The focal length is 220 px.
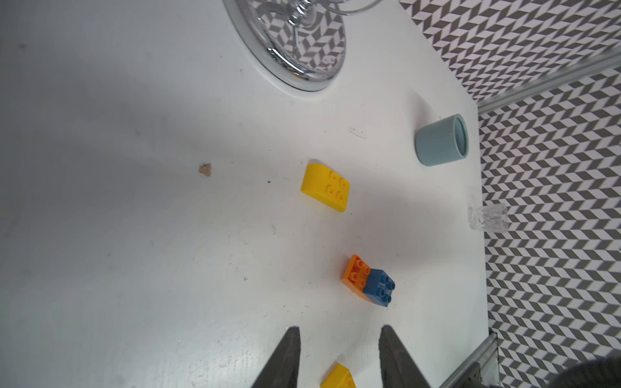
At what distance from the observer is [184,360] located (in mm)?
166

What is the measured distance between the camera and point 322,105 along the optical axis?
0.937ft

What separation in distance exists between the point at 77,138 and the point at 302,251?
19.2cm

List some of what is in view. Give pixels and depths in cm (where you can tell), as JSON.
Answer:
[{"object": "small yellow brick", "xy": [337, 377]}, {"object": "orange brick", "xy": [354, 275], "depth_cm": 27.1}, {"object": "mounted blue brick", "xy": [379, 287], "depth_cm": 27.1}, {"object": "curved yellow brick", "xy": [326, 188], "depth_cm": 25.1}]

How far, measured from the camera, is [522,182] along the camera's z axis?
692 mm

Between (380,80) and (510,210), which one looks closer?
(380,80)

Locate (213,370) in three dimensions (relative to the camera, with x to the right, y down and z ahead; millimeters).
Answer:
(-93, 126, 179)

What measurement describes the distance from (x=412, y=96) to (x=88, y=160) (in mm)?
499

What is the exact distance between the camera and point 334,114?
29.9cm

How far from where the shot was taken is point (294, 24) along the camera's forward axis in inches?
9.45

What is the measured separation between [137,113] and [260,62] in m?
0.13

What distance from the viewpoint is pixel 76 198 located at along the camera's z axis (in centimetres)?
13.7

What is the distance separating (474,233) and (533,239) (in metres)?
0.19

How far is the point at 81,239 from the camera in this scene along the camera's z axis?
0.14 m

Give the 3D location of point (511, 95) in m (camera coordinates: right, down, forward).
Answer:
(0.602, -0.340, 0.711)

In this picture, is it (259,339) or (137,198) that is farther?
(259,339)

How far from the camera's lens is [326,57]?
269 millimetres

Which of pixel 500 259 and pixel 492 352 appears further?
pixel 500 259
